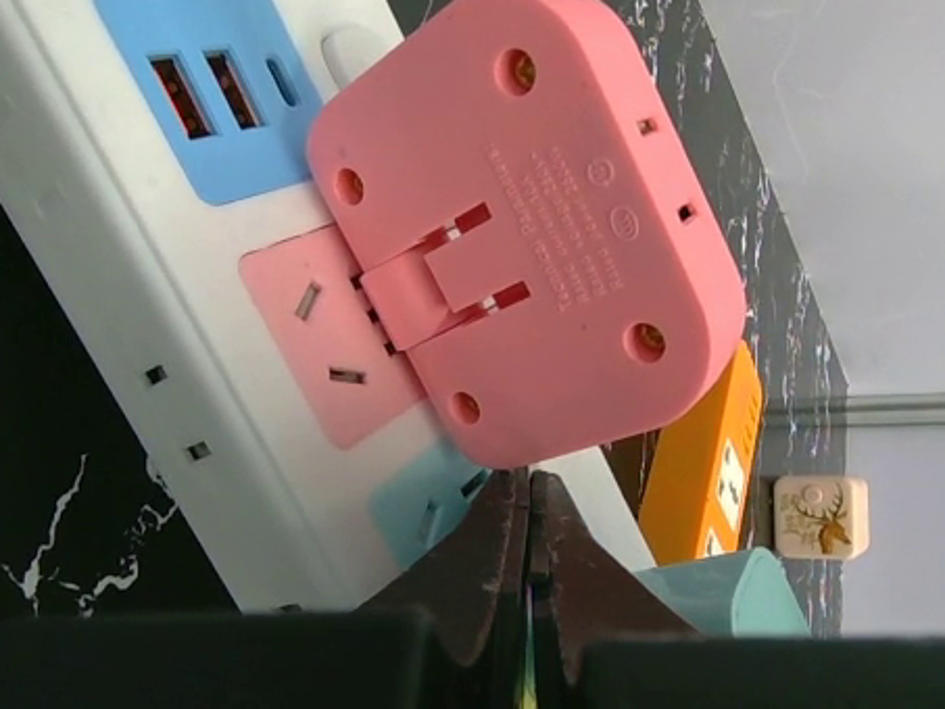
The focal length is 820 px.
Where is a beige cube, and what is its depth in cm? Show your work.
Location: (818, 509)
Endpoints: (777, 518), (866, 518)
Span in the image = 866 - 777 = 89 px
Real span ~ 6.1 cm
Depth = focal length * real span / span in the image = 820 * 6.1 / 89 = 56.2 cm
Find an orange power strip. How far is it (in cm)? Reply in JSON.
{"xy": [693, 503], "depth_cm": 35.7}
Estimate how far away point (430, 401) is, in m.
0.14
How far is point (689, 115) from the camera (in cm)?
45.4
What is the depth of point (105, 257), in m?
0.11
